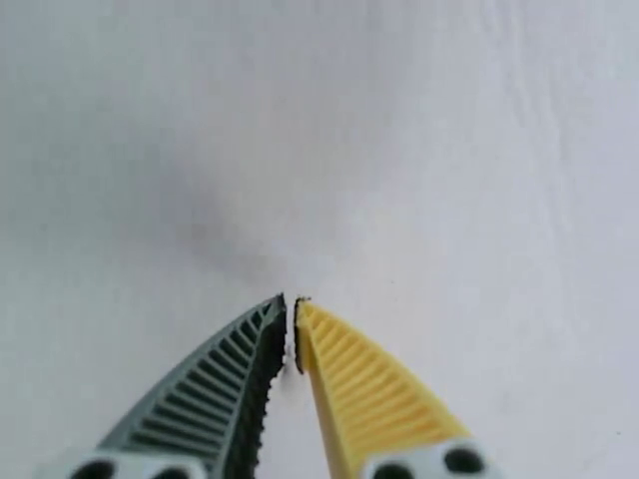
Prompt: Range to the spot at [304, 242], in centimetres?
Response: 14.5

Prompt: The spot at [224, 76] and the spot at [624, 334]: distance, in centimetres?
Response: 15.7

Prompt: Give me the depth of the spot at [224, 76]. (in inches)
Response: 5.3

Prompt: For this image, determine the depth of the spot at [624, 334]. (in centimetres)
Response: 15.5

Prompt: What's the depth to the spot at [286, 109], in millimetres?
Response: 137

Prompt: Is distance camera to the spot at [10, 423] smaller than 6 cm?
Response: no

